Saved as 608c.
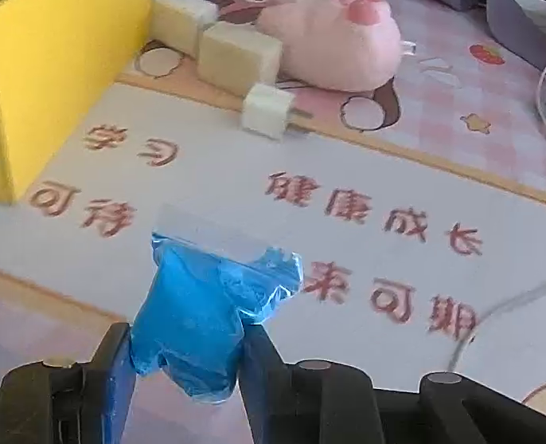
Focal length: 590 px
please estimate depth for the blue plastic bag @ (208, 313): 13.7 centimeters
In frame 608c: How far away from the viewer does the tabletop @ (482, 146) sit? 42.5 centimeters
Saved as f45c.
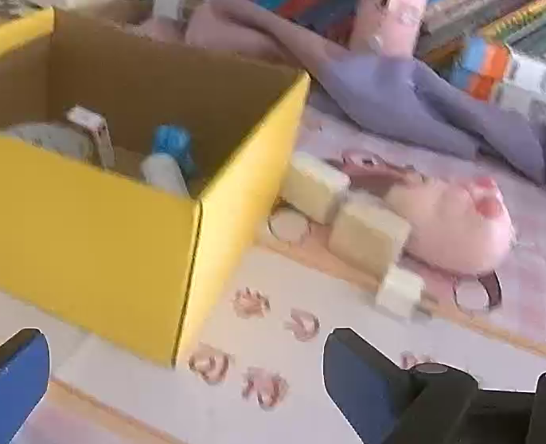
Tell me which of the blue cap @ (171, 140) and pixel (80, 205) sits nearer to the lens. pixel (80, 205)
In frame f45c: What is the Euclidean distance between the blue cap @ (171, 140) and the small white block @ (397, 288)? 20.8 centimeters
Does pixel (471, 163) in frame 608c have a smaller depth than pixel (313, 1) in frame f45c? yes
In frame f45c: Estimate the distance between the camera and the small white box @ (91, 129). 44.0 centimeters
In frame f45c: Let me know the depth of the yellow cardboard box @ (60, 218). 29.9 centimeters
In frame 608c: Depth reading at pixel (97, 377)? 9.8 centimeters
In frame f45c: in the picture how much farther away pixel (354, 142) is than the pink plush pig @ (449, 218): 19.6 centimeters
